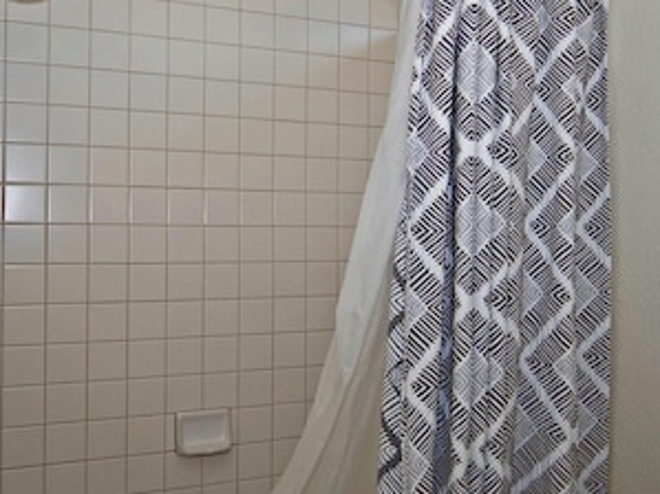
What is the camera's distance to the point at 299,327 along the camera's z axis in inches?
86.3

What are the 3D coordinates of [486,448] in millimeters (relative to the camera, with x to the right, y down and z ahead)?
(301, 387, 1368)

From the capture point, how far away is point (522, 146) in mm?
1410

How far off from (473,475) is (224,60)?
1356 mm

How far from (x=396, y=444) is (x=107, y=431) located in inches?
38.4

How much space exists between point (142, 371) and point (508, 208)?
1157 millimetres

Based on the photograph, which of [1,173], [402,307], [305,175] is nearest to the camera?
[402,307]

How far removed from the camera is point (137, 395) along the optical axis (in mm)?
1988

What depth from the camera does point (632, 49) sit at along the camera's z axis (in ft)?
4.98

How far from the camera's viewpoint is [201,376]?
206 cm

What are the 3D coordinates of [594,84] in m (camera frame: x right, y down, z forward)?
(0.59, -0.36, 1.55)

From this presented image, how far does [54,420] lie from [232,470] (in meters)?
0.54

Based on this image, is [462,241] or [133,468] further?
[133,468]

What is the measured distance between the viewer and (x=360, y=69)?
227 centimetres

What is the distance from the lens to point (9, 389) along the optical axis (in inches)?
73.2

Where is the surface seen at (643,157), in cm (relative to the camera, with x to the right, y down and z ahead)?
(67, -19, 150)

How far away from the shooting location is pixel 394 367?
4.35ft

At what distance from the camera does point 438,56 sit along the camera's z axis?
1.33 metres

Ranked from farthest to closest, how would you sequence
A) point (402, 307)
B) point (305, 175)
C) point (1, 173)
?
point (305, 175) > point (1, 173) > point (402, 307)

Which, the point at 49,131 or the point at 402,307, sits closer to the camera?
the point at 402,307

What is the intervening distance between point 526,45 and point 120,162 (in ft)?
3.72

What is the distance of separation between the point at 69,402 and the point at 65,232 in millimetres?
461

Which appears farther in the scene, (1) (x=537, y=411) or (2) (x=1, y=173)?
(2) (x=1, y=173)
